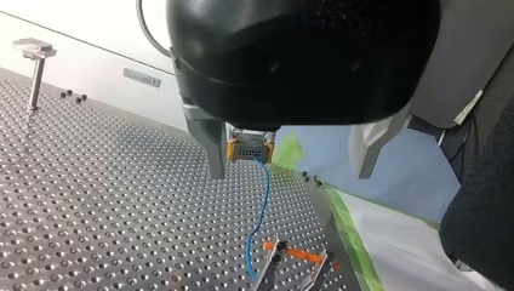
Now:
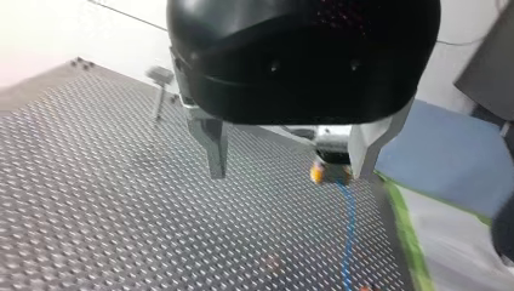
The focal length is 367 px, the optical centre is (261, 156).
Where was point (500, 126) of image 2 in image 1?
[435, 136]
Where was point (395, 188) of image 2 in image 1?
[335, 192]
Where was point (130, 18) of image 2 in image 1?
[33, 25]
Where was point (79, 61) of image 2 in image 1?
out of view
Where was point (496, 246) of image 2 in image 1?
[447, 250]
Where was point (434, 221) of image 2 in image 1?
[379, 224]
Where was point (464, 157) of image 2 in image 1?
[404, 164]
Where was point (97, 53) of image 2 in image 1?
out of view
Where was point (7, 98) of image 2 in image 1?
out of view
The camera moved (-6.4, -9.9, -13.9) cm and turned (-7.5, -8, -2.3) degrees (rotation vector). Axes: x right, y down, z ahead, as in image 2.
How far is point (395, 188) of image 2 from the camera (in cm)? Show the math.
In image 1: (335, 192)
Lens distortion: small
With the camera's turn undone = (335, 192) rotated by (7.5, 8, 2.3) degrees = (389, 148)
Shift in y = 148 - 188 = -40 px
Pixels from centre = 148 - 156 = -8 px
Depth = (focal length * move down - pixels from centre * move ahead) / shift = (367 * (-9.9) - (-8) * (-13.9)) / (-40) = (-3633.3 - 111.2) / (-40) = -3744.5 / (-40) = 93.6 cm
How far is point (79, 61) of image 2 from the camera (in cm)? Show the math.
In image 1: out of view, so can't triangulate
Depth ~ 89.3 cm
